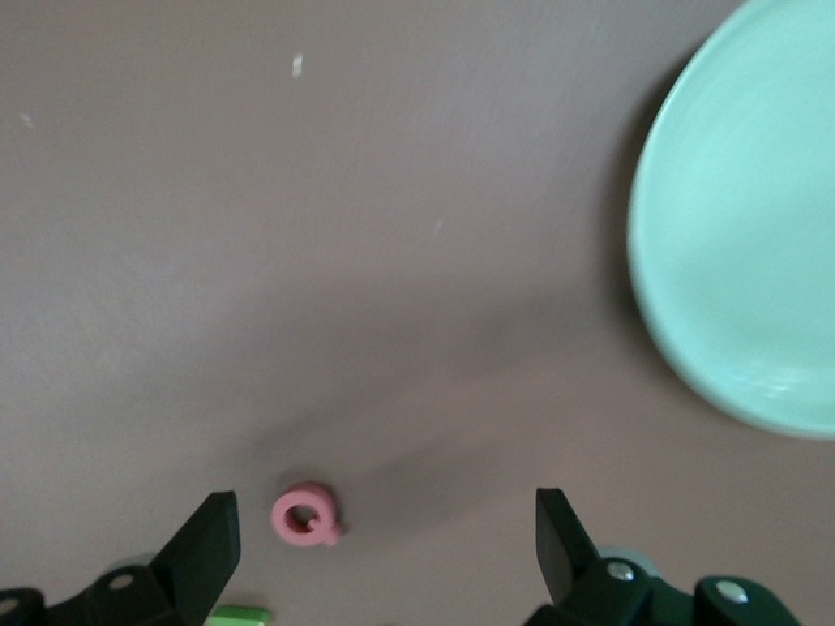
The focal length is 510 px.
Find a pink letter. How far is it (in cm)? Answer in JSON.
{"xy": [308, 517], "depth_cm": 26.9}
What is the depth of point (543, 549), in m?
0.138
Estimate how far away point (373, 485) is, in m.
0.263
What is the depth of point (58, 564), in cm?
28.0
